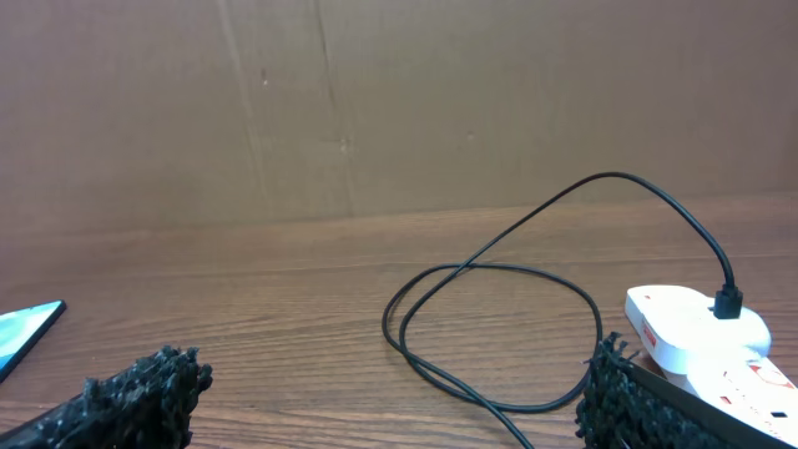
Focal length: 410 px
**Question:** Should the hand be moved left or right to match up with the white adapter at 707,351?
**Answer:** right

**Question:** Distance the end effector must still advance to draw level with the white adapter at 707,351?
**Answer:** 5 in

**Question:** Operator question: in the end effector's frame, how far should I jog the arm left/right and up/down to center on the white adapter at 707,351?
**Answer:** right: 8 in / down: 5 in

